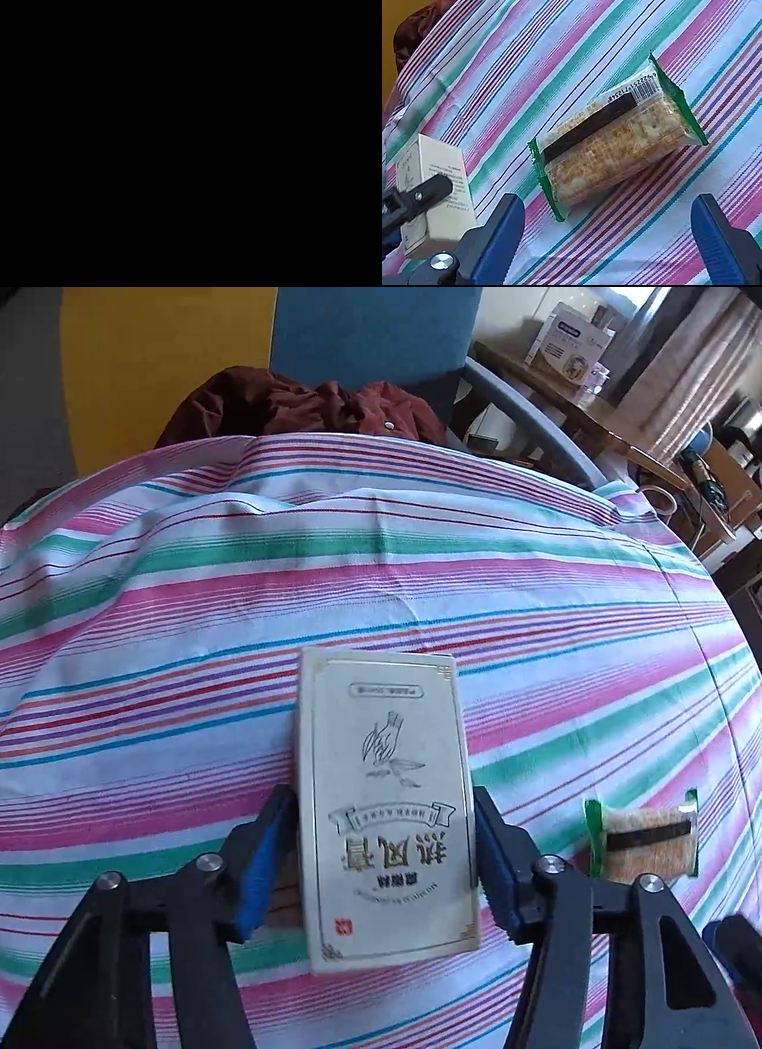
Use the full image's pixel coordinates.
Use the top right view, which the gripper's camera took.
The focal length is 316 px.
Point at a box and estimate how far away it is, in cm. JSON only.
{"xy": [450, 217], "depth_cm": 21.5}
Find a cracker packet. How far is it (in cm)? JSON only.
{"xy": [616, 141], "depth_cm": 17.1}
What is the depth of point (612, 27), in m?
0.235
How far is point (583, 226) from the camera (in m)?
0.190
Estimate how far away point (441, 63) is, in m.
0.333
